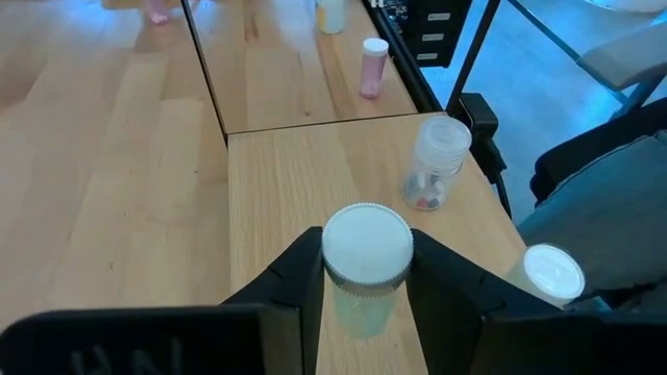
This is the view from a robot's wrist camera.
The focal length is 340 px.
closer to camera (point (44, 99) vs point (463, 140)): Point (463, 140)
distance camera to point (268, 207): 24.0 cm
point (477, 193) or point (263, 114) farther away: Point (263, 114)
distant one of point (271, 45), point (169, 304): Point (271, 45)
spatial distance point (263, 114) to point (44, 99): 24.0 cm
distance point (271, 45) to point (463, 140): 34.2 cm
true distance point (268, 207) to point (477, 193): 15.8 cm
